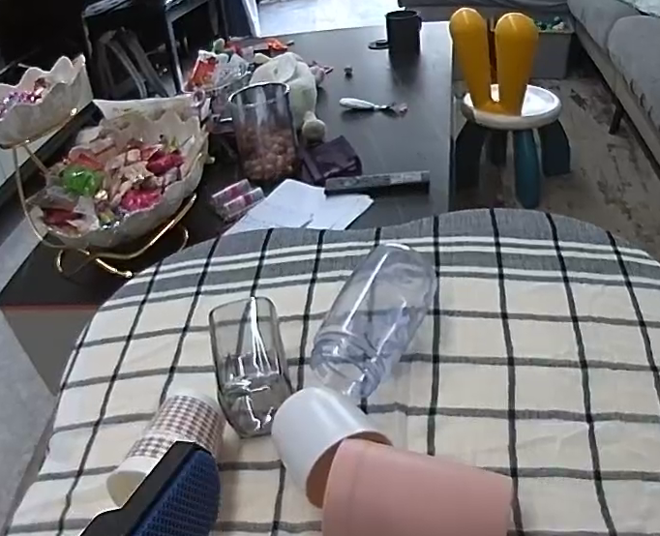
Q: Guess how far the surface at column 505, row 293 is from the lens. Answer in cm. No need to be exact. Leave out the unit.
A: 52
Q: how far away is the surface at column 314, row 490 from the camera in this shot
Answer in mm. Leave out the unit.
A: 358
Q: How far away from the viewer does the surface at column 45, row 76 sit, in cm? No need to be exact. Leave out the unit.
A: 81
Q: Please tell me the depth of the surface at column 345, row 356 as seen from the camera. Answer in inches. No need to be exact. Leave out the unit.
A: 17
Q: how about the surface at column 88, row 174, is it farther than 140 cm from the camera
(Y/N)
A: N.
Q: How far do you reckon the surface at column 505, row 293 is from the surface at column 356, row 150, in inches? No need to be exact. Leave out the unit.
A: 21
